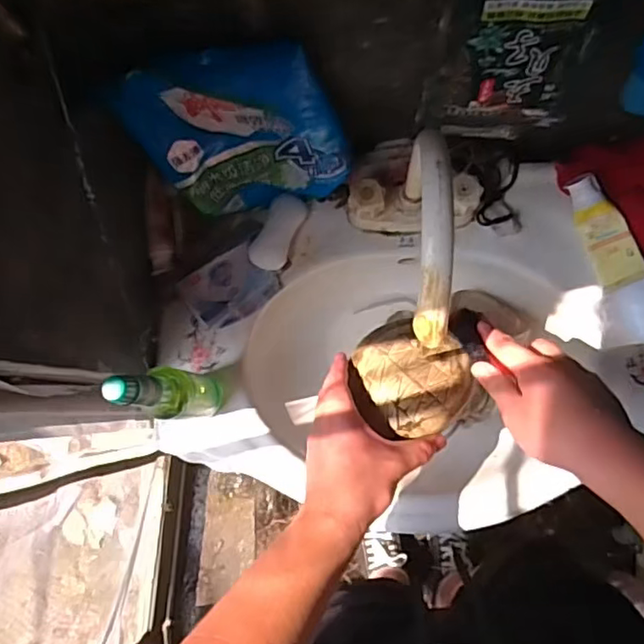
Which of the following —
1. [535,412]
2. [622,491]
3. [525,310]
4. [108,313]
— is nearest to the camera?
[622,491]

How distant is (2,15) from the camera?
0.28 metres

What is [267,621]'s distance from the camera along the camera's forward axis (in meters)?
0.38

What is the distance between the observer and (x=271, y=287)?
67.6 cm

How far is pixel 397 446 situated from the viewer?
0.49 meters

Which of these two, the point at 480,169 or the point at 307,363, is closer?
the point at 480,169

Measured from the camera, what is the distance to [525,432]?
0.47 metres

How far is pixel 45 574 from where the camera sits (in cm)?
145.3

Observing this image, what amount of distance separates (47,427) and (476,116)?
0.57 m

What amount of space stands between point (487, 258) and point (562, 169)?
12.2cm

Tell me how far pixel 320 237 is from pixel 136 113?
0.23 m

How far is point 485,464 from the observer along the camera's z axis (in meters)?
0.66

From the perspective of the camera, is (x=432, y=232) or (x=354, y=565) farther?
(x=354, y=565)

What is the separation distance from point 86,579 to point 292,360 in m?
1.05

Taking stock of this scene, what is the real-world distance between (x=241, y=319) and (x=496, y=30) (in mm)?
432

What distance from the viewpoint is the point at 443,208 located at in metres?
0.41

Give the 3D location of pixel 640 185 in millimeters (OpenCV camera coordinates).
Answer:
(330, -142, 618)

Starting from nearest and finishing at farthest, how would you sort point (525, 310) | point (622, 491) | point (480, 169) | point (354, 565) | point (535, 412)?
point (622, 491) → point (535, 412) → point (480, 169) → point (525, 310) → point (354, 565)

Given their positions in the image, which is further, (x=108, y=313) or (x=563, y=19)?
(x=108, y=313)

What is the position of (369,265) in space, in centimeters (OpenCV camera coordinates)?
(5.8, -6.9, 72.8)

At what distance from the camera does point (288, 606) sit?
0.39 metres

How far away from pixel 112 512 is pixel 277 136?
115.5 cm

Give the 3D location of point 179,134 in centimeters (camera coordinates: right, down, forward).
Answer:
(-13.7, -18.0, 57.3)
